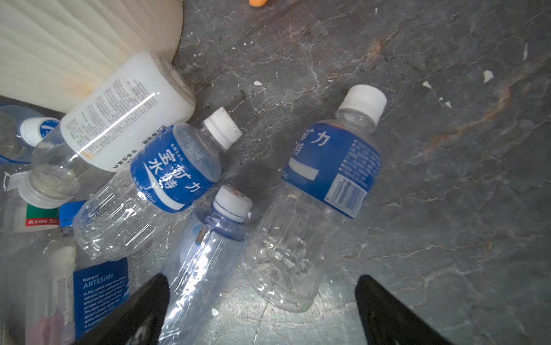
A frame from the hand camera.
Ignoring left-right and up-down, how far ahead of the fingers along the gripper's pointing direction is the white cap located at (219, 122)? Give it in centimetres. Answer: 10.2cm
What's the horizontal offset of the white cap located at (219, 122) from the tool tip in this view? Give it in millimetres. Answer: left by 35mm
